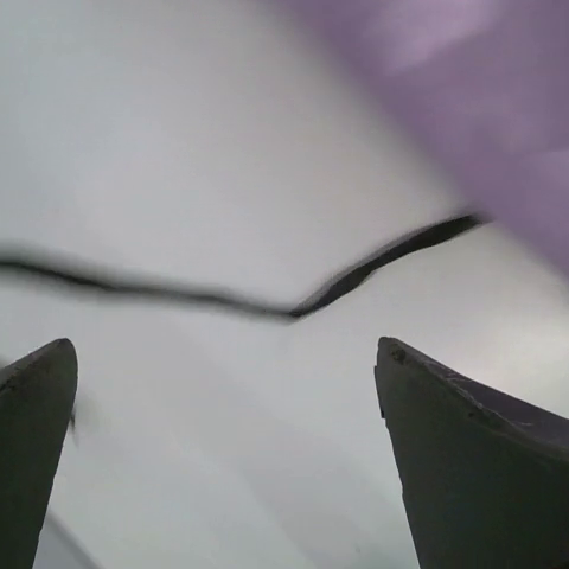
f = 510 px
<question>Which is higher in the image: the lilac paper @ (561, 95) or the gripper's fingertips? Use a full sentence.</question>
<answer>The lilac paper @ (561, 95) is higher in the image.</answer>
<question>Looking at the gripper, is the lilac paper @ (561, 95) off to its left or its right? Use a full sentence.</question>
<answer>Aligning the TCP with the lilac paper requires a shift to the right.</answer>
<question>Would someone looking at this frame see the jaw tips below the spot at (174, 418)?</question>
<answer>No.</answer>
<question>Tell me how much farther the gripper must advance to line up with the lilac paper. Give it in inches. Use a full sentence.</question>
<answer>Ignoring sideways offset, the lilac paper is ahead of the fingertips along the gripper's pointing direction by 8.0 inches.</answer>
